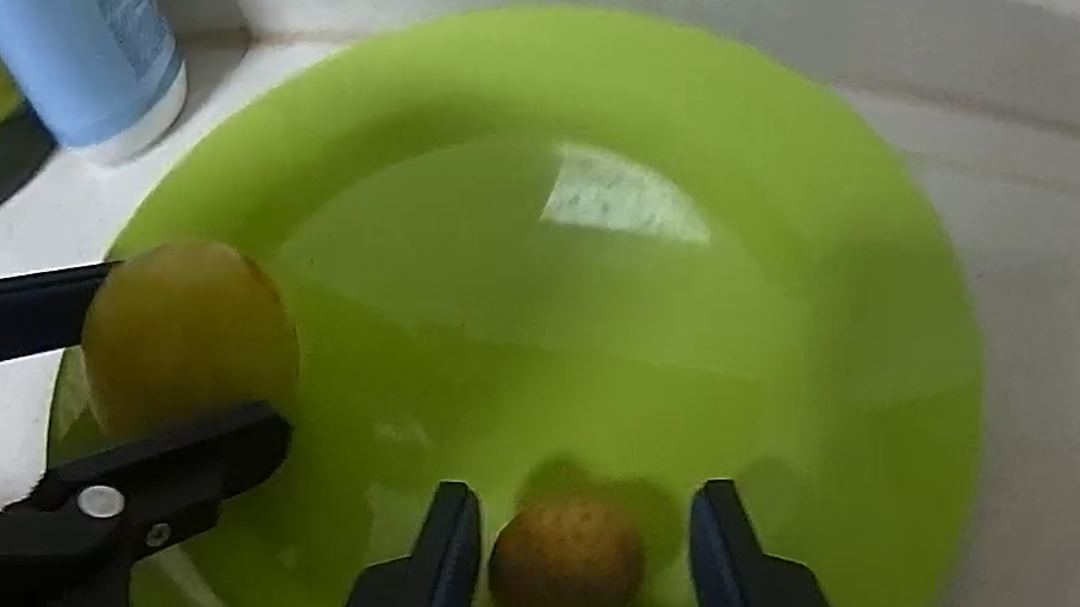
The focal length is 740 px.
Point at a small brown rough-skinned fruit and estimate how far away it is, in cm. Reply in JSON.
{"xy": [570, 557], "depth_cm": 11.5}
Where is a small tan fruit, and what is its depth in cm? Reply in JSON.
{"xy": [186, 330], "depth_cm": 12.4}
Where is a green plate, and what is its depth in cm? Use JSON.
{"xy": [557, 245], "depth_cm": 18.1}
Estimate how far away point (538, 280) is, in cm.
17.6
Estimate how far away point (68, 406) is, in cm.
15.0
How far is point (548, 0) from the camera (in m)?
0.22
